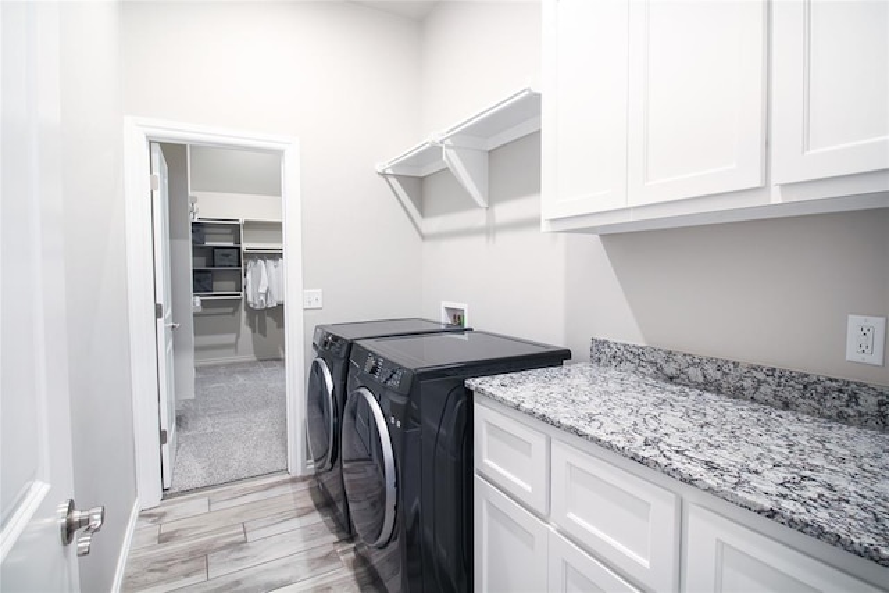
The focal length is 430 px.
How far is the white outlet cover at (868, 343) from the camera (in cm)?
96.7
